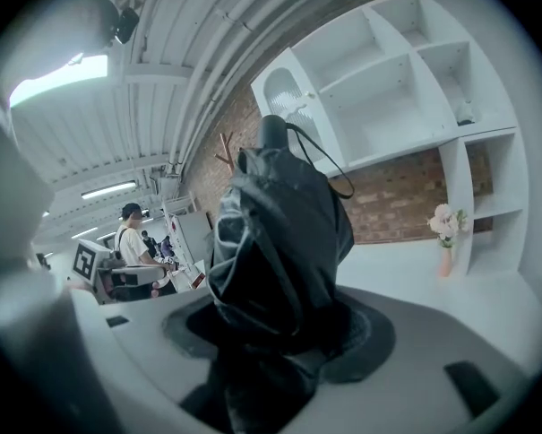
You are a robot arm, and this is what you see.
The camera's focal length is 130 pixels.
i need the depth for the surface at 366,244 26.0 in
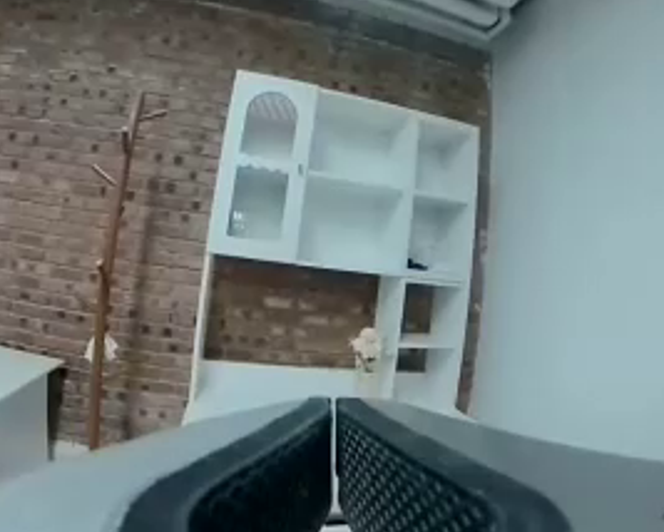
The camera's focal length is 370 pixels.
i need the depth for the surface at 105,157 52.2 in
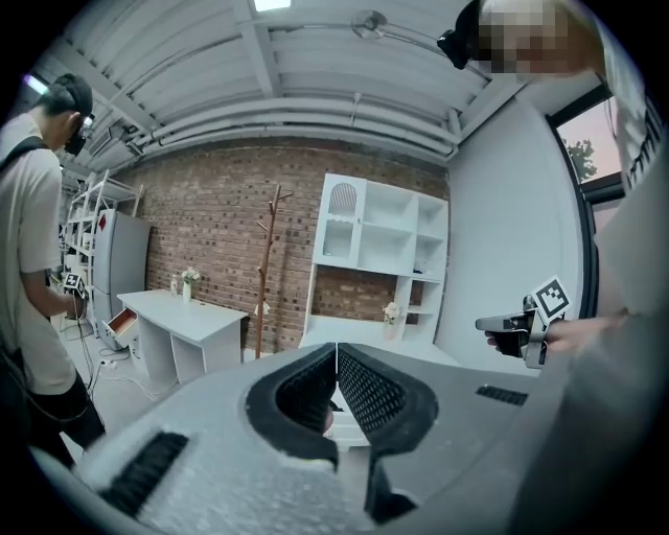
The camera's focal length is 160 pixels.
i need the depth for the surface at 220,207 50.6 in
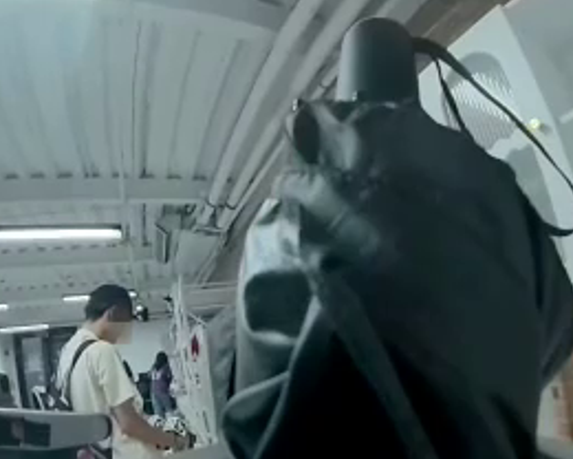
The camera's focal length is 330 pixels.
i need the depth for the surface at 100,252 155.5 in
